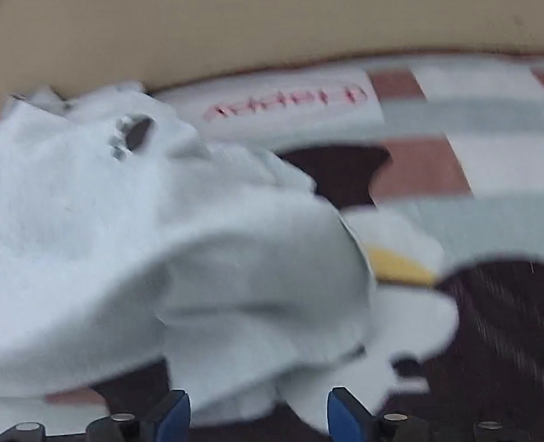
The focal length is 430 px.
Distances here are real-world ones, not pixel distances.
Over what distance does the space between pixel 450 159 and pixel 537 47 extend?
0.273m

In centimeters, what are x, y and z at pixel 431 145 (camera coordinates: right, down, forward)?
(11.5, -5.8, 30.2)

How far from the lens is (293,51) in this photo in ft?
1.466

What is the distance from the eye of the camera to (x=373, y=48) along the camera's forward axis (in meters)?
0.438

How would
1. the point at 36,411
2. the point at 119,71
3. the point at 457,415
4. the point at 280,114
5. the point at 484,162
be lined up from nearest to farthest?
the point at 457,415 < the point at 36,411 < the point at 484,162 < the point at 280,114 < the point at 119,71

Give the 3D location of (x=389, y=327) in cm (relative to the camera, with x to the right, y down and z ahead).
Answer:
(5.8, 5.1, 20.5)

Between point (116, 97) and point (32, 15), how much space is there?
0.155 m

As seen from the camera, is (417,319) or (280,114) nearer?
(417,319)

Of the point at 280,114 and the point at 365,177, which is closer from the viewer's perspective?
the point at 365,177

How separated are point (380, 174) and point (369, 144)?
0.118ft

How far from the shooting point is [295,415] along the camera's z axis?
0.182 m

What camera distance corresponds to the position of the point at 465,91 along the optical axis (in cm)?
35.4

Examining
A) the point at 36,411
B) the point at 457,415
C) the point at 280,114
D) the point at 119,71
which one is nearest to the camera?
the point at 457,415

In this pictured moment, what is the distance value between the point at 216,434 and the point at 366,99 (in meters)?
0.292

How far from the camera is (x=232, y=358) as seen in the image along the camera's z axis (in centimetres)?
18.9

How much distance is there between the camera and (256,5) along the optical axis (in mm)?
413

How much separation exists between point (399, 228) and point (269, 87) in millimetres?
223

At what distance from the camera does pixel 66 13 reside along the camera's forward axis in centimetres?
41.7

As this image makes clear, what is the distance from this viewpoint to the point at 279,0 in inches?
16.08

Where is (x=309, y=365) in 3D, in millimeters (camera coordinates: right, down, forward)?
(18, 68, 197)

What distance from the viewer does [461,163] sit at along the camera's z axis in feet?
0.932

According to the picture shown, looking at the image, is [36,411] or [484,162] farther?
[484,162]

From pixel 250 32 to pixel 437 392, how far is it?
391 mm
